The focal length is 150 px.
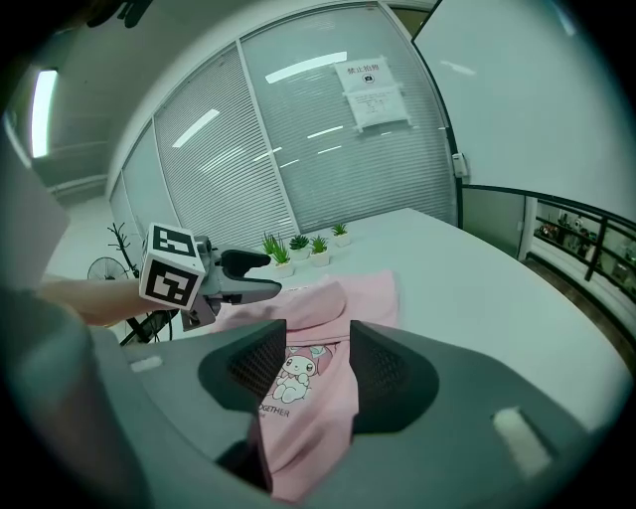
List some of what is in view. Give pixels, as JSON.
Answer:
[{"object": "fabric", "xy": [309, 398]}]

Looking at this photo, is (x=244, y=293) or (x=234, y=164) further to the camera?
(x=234, y=164)

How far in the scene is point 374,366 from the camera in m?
0.07

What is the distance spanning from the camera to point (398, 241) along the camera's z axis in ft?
1.45

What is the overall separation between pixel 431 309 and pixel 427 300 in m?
0.02

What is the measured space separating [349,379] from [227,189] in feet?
3.94

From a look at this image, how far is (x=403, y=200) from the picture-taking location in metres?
0.83

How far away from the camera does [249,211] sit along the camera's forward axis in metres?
0.98

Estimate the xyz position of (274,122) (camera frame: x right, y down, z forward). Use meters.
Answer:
(-0.264, -0.776, 0.745)

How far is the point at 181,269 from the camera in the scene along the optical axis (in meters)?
0.12

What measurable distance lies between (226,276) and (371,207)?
0.88 m

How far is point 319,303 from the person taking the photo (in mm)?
234

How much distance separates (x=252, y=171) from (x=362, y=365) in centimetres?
108.1

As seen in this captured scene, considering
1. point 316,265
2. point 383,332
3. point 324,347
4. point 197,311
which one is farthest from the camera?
point 316,265

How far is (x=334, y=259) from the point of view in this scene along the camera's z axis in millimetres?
467

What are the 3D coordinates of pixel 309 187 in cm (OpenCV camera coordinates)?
(-5.1, -37.8, 88.3)

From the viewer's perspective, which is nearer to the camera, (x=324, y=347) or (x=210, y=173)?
(x=324, y=347)

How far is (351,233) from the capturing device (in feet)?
2.17
